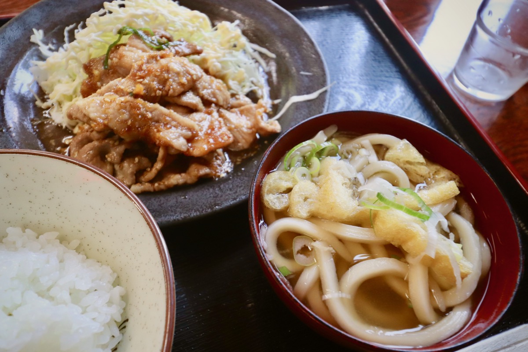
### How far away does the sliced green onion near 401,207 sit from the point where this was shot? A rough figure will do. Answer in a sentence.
The estimated depth of the sliced green onion near 401,207 from the camera is 18 cm.

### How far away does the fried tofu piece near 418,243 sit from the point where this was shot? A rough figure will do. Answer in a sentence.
The estimated depth of the fried tofu piece near 418,243 from the camera is 18 cm.

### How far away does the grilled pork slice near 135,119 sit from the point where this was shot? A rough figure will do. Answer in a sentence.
The estimated depth of the grilled pork slice near 135,119 from the camera is 25 cm.

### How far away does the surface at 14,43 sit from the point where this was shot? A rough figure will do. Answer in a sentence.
The estimated depth of the surface at 14,43 from the camera is 29 cm.

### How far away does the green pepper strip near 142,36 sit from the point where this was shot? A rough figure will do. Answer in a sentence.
The estimated depth of the green pepper strip near 142,36 from the camera is 30 cm.

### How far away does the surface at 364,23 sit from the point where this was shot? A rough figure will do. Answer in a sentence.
The estimated depth of the surface at 364,23 from the camera is 37 cm.

